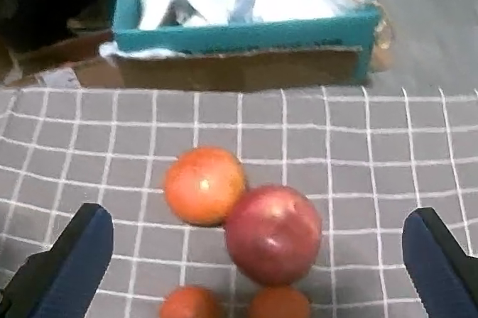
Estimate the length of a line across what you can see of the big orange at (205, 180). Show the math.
Actual size ≈ 6.6 cm
Edges: (179, 219), (227, 150)
Size in the image = √((227 - 179)² + (219 - 150)²) = 84 px
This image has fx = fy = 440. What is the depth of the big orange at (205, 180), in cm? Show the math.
Depth = focal length · actual size / size in the image = 440 · 6.6 / 84 = 34.6 cm
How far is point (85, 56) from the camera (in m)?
0.856
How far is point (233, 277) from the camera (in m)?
0.332
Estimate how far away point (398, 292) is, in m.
0.313
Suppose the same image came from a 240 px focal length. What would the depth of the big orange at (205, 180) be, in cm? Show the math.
Depth = focal length · actual size / size in the image = 240 · 6.6 / 84 = 18.9 cm
